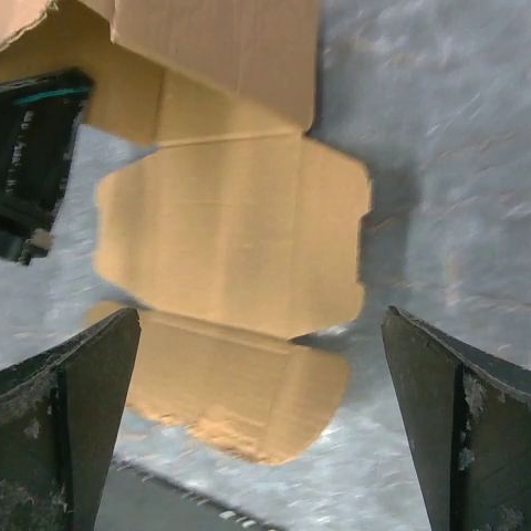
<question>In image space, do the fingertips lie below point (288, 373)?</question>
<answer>nope</answer>
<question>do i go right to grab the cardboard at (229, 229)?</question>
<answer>nope</answer>
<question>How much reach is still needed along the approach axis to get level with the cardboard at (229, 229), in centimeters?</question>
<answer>8.5</answer>
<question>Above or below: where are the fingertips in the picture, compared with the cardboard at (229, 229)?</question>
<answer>below</answer>
